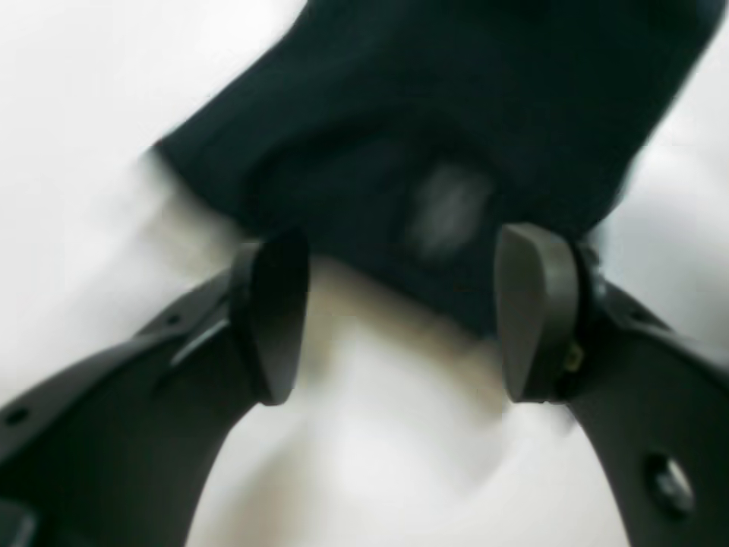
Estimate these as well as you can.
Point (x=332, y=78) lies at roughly 19.7 cm from the camera.
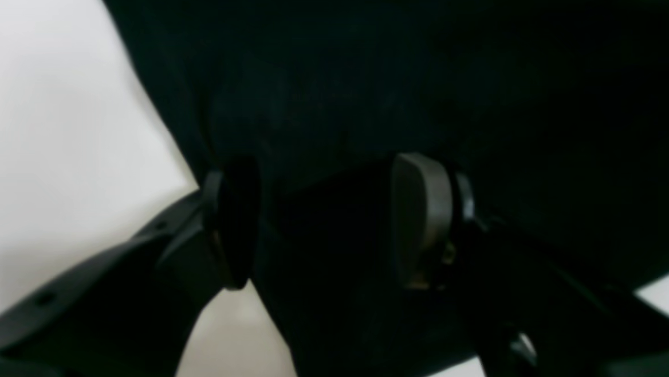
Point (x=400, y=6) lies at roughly 13.1 cm from the camera.
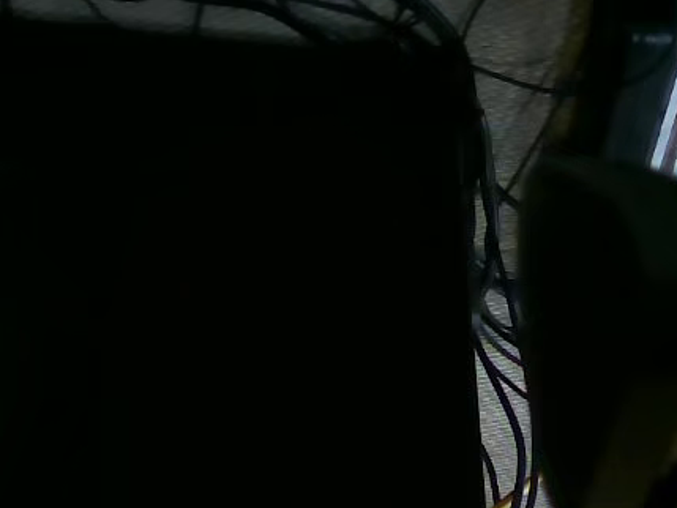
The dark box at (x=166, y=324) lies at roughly 37.5 cm from the camera.
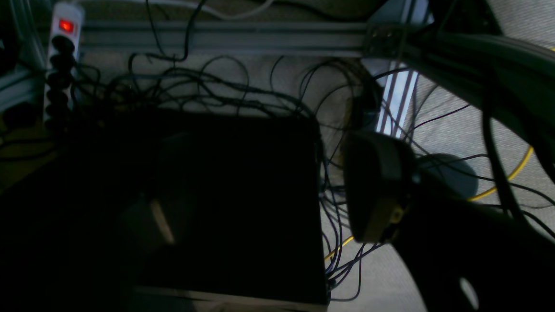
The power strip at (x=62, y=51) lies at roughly 53.1 cm from the camera.
